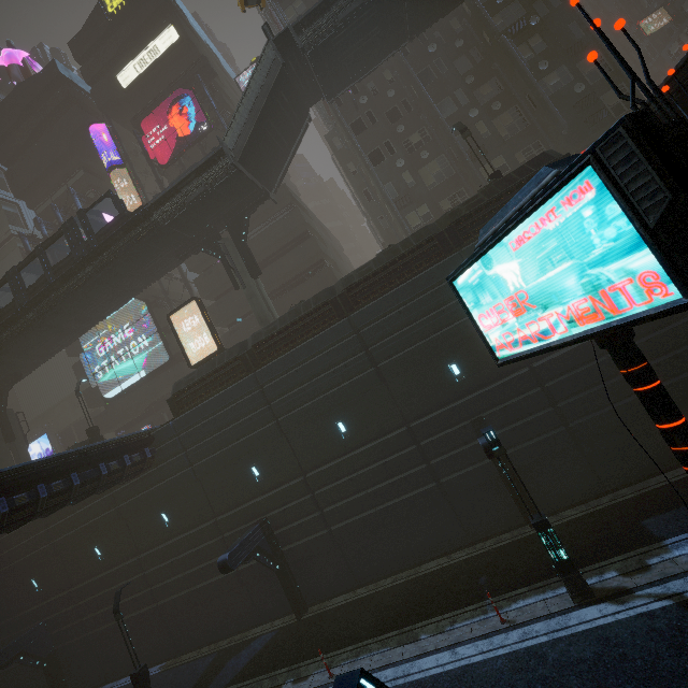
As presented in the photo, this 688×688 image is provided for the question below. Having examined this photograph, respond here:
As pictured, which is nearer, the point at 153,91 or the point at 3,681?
the point at 3,681

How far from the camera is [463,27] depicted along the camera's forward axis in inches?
1046

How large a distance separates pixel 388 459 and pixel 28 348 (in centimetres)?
2896

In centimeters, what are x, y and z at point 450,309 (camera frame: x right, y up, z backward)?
(489, 160, -1573)

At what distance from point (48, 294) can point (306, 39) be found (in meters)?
22.7

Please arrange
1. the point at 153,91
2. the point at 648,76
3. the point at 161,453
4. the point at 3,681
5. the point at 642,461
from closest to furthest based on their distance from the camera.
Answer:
the point at 648,76 → the point at 642,461 → the point at 161,453 → the point at 3,681 → the point at 153,91

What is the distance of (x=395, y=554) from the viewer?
16500 millimetres

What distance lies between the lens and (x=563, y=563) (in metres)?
10.2

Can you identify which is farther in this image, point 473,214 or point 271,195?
point 271,195

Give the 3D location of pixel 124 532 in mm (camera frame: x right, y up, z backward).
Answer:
(-13300, -11414, -20812)

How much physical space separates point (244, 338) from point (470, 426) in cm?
2142

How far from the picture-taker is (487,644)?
10344mm

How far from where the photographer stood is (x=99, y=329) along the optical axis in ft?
114

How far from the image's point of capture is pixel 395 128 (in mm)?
27906

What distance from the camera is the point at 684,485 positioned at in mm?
12453

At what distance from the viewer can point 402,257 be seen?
55.5 feet

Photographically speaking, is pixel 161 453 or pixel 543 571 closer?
pixel 543 571

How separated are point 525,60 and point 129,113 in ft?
126

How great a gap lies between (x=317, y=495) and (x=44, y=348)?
1028 inches

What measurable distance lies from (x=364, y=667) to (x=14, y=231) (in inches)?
2411

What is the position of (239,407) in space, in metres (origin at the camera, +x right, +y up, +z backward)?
(-5.66, -3.45, -18.58)

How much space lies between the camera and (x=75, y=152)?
1465 inches

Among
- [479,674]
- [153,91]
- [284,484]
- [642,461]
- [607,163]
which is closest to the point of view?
[607,163]
